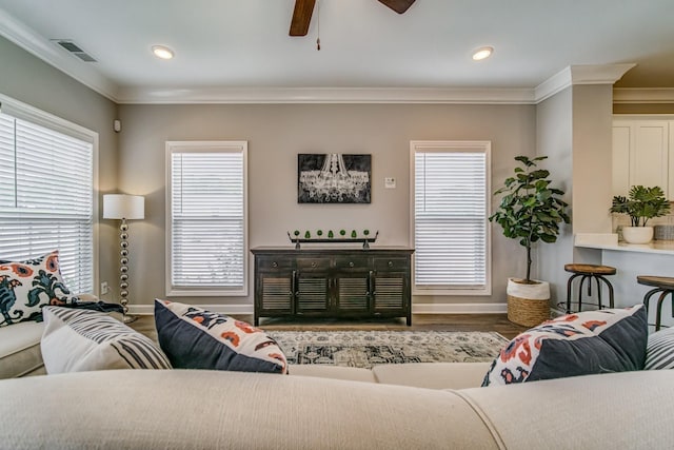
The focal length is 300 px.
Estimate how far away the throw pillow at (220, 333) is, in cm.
84.2
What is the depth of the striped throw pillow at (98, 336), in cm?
77.5
